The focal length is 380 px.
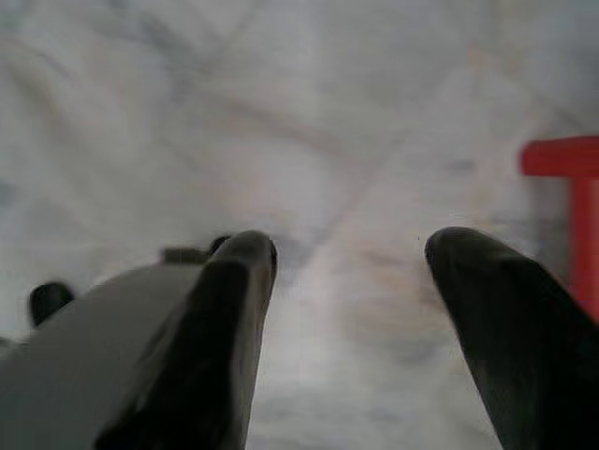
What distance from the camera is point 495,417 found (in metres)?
0.07

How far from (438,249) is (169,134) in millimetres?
595

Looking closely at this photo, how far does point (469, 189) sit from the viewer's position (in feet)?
2.23

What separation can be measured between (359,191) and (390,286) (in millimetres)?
175

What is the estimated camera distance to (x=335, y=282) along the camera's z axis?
0.66 m

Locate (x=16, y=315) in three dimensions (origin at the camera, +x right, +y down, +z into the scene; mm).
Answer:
(-456, 146, 611)

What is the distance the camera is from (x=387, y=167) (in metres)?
0.66

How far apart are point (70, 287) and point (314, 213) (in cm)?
41.8

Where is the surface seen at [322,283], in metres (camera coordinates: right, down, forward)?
(0.039, 0.102, 0.653)

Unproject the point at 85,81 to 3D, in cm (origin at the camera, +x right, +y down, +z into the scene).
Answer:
(-34.3, -22.9, 60.4)

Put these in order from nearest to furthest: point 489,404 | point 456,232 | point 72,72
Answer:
point 489,404, point 456,232, point 72,72

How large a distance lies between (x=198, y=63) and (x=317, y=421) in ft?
2.10

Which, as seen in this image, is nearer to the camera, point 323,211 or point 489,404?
point 489,404

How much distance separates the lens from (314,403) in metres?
0.66

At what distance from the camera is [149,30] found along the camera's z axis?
60.7cm

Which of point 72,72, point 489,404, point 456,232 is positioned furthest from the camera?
point 72,72

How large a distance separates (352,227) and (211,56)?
0.37 metres

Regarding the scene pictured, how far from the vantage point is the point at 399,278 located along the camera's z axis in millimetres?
669

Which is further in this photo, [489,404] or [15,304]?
[15,304]

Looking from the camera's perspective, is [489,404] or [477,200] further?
[477,200]

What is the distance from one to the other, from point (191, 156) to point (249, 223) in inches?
5.72

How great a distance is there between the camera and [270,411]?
0.65 metres

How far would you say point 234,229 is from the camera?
2.074 ft
